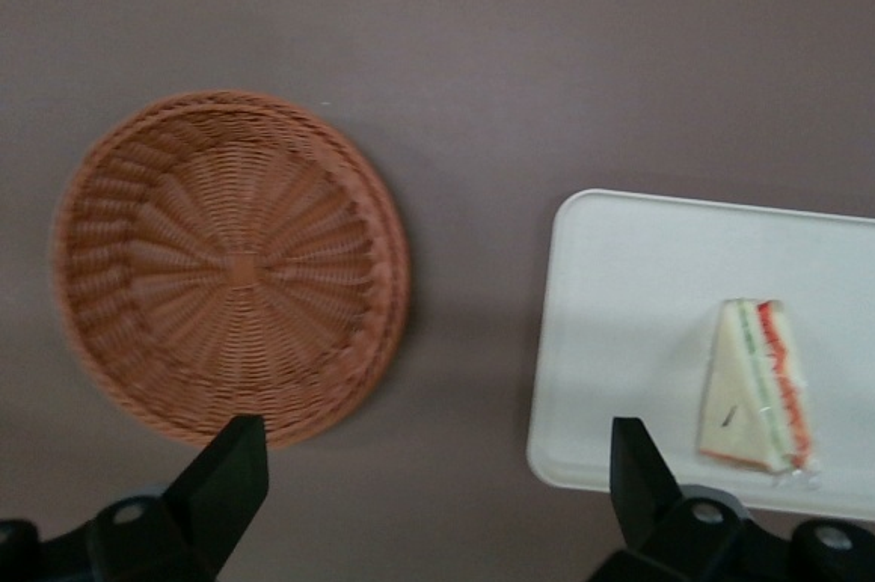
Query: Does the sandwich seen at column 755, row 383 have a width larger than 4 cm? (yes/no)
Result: yes
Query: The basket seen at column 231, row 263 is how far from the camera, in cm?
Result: I'd say 51.0 cm.
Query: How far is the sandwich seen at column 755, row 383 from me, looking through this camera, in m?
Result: 0.458 m, roughly.
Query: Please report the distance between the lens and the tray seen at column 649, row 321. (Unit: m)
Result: 0.513 m or so.
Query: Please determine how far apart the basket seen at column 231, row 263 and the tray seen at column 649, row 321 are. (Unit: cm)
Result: Estimated: 36.9 cm.
